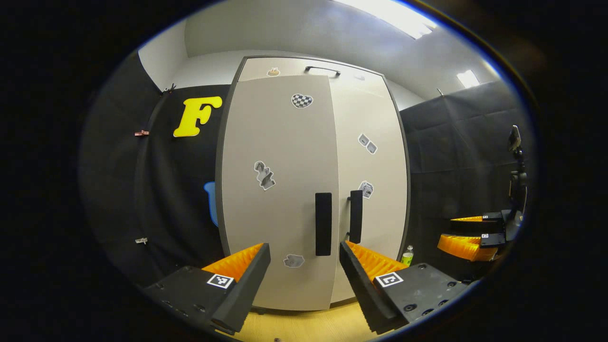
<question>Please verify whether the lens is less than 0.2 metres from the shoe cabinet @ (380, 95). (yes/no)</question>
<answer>no</answer>
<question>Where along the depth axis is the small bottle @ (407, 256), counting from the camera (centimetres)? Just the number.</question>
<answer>54.3</answer>
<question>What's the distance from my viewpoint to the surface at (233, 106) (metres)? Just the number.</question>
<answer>0.318</answer>
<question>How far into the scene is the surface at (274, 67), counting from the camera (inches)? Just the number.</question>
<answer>14.7</answer>
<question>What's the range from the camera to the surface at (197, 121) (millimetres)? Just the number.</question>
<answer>709</answer>
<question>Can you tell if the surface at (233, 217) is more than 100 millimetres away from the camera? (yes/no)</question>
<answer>yes</answer>
